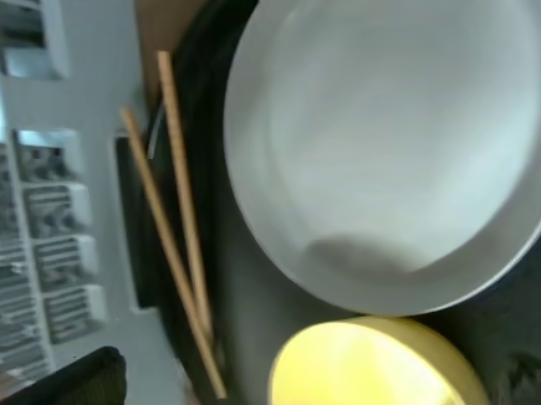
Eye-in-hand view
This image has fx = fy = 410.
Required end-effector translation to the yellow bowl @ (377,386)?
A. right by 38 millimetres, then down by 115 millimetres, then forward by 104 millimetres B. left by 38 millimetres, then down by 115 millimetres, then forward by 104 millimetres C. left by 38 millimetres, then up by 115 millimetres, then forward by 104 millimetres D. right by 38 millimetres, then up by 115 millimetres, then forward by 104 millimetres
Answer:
A.
